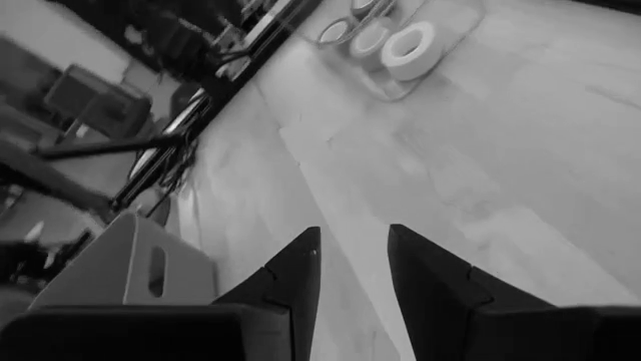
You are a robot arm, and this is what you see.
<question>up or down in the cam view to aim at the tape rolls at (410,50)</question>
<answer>Up, in the image.</answer>
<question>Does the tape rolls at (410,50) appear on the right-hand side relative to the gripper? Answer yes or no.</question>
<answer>Yes.</answer>
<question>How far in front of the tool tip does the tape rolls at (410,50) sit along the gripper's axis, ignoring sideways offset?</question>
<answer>28.3 centimeters along the approach axis.</answer>
